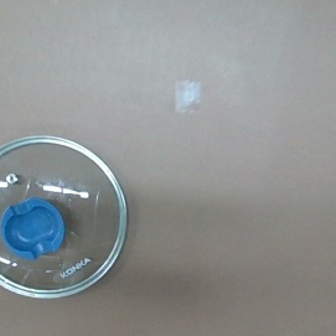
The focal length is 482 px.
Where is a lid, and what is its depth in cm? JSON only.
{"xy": [44, 231], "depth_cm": 46.1}
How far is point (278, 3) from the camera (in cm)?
47.6
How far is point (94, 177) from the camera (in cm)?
49.8
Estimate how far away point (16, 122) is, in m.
0.492
